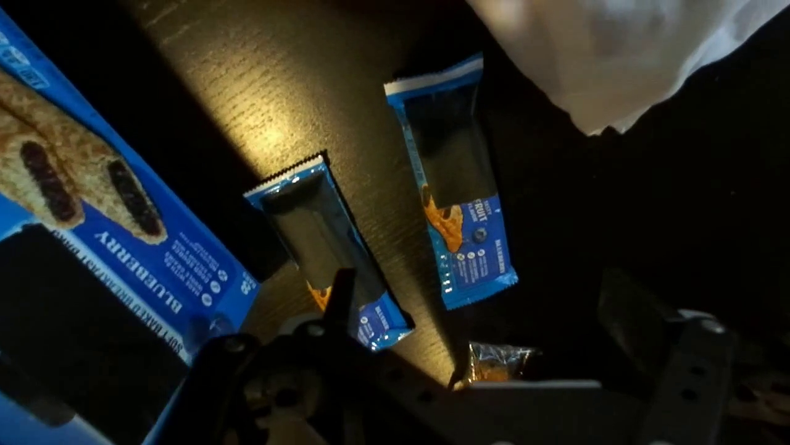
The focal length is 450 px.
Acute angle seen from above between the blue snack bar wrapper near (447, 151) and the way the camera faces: 13 degrees
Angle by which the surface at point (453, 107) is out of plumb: 70 degrees
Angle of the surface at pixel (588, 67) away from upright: 54 degrees
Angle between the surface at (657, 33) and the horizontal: 19 degrees
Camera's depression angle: 64 degrees
